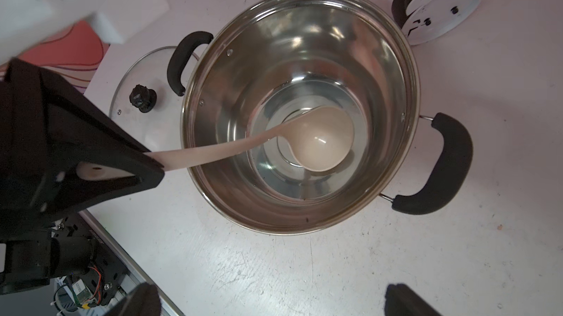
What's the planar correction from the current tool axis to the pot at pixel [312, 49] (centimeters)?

right: 4.7 / up: 7.5

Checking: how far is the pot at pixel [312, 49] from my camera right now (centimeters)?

32.6

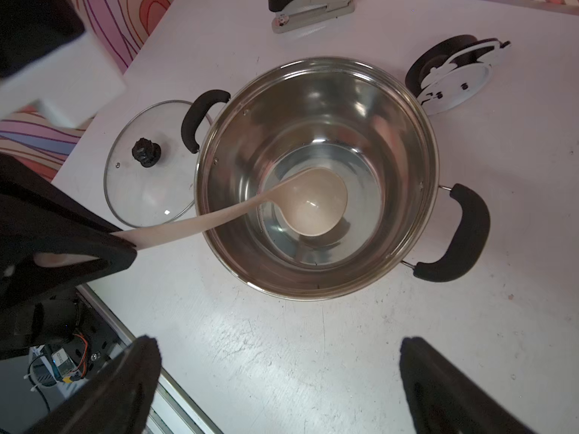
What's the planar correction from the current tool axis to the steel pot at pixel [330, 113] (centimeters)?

right: 6.1 / up: 4.3

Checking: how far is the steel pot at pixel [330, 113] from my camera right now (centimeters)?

35.0

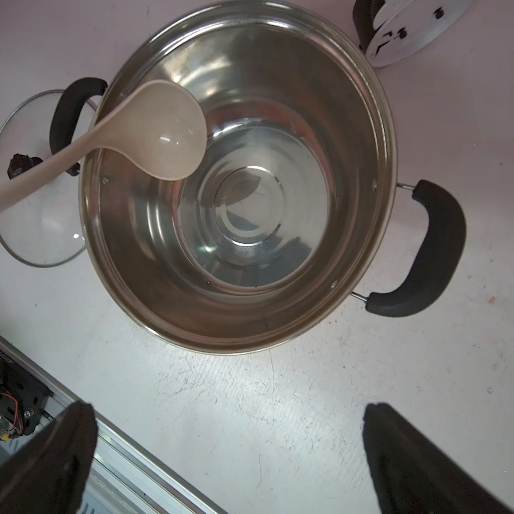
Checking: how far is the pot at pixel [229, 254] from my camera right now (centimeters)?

35.2

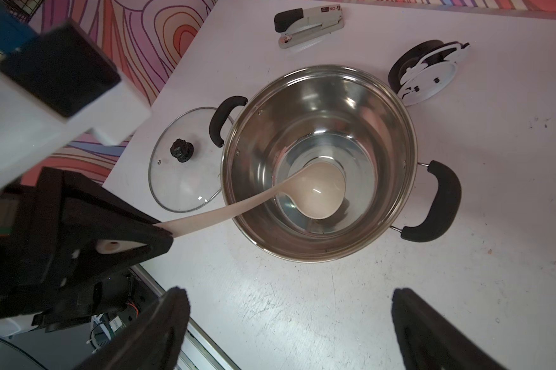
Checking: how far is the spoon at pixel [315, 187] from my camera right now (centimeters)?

32.7

